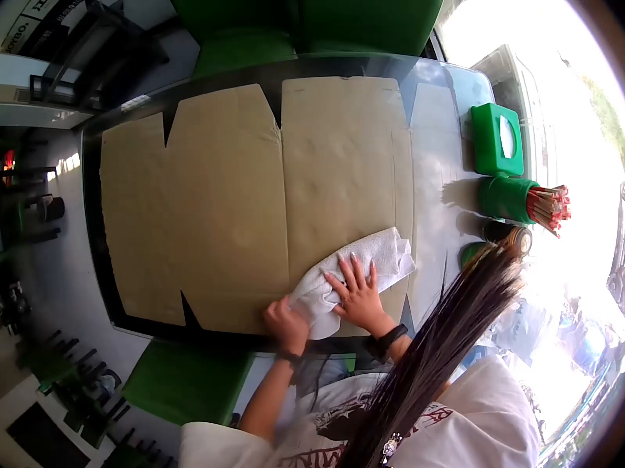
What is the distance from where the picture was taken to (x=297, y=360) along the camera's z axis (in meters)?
0.476

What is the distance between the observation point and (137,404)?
1.519ft

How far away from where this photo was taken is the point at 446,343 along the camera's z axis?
0.165 m

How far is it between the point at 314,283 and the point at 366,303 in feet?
0.367

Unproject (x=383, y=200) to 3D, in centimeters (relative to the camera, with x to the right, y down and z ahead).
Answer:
(14.5, -6.7, 47.2)

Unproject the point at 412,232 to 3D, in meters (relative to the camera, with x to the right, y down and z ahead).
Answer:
(0.215, -0.003, 0.487)

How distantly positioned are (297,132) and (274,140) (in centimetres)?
4.8

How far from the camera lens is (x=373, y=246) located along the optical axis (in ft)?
1.526

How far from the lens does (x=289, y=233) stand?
0.500 meters

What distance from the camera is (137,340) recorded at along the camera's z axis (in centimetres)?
144.7

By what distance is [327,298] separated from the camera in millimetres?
469

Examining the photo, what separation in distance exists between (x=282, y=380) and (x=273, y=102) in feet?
1.827

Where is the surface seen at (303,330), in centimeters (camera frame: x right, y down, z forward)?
(-1.6, 21.1, 49.4)

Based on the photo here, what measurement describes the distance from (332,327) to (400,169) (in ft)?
1.207

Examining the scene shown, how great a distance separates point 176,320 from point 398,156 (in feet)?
2.201

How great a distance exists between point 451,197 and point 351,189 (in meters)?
0.362

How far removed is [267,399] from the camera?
0.349 metres

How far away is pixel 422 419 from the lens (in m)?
0.204
